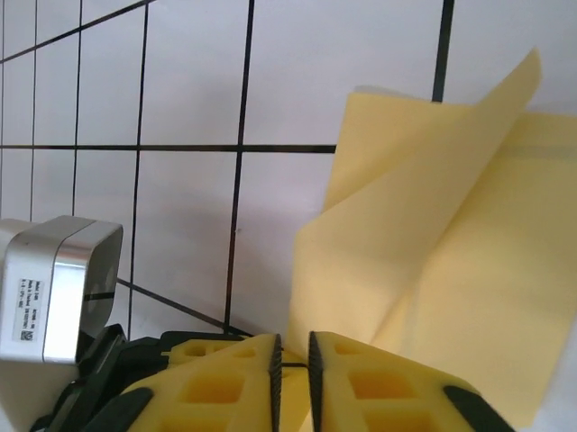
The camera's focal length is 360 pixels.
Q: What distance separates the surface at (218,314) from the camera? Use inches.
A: about 8.0 in
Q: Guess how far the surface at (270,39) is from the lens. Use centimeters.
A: about 17.8 cm
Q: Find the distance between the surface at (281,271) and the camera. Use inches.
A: about 7.0 in
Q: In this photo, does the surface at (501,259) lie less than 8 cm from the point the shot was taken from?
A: no
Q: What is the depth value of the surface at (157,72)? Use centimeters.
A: about 23.6 cm
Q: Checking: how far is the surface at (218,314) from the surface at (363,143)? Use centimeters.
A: about 12.5 cm
